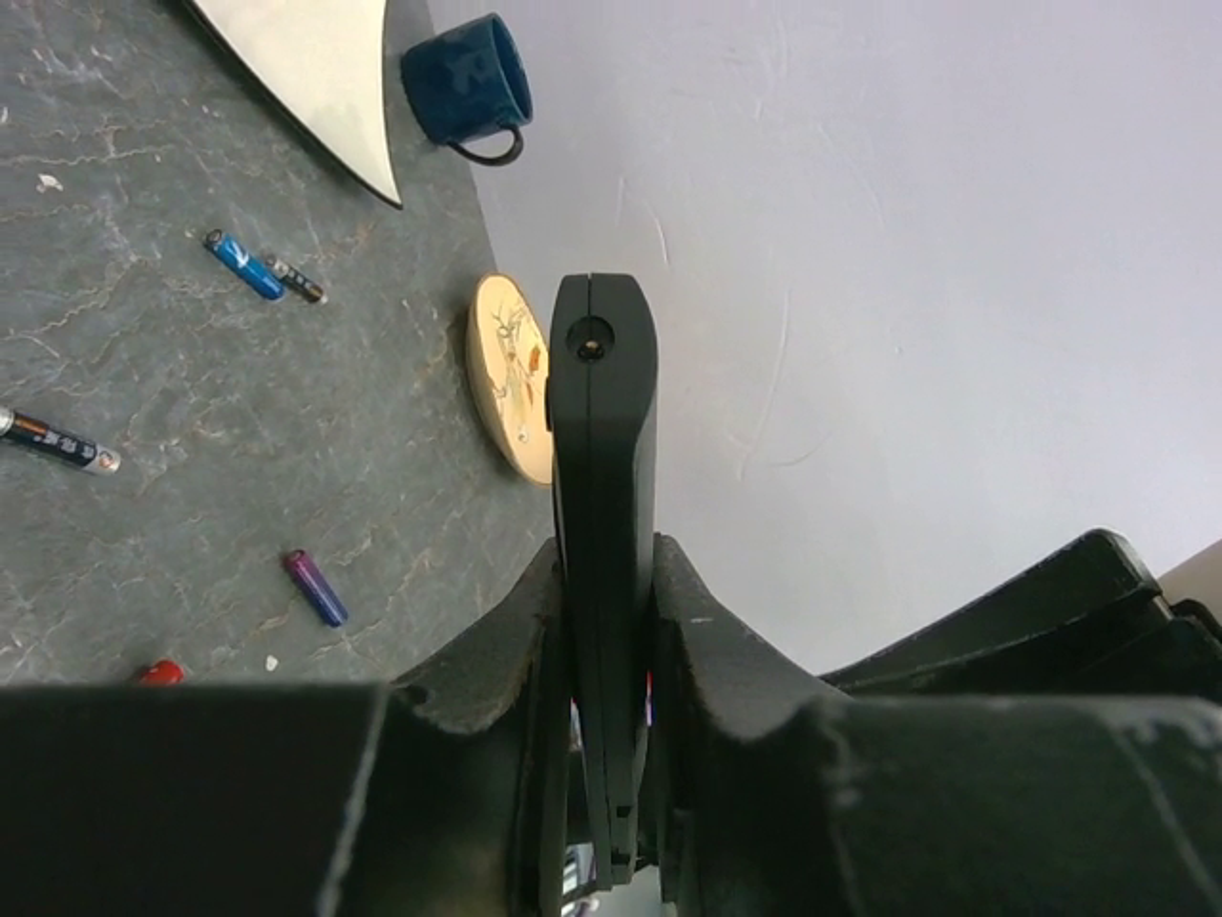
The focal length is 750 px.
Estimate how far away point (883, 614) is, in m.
0.782
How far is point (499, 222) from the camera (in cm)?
77.4
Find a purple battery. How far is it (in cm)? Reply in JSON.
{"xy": [302, 572], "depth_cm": 34.4}
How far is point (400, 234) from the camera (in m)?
0.548
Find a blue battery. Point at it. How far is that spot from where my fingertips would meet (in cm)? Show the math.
Where the fingertips would meet: pixel (610, 558), depth ≈ 14.9 cm
Blue battery: pixel (226, 249), depth ≈ 34.2 cm
Forward = object depth − fingertip depth = 34.2 − 14.9 = 19.3 cm
Right of the fingertips ≈ -18.0 cm
Down from the fingertips ≈ -11.7 cm
Total distance = √(forward² + right² + down²) = √(19.3² + (-18.0)² + (-11.7)²) = 28.9 cm
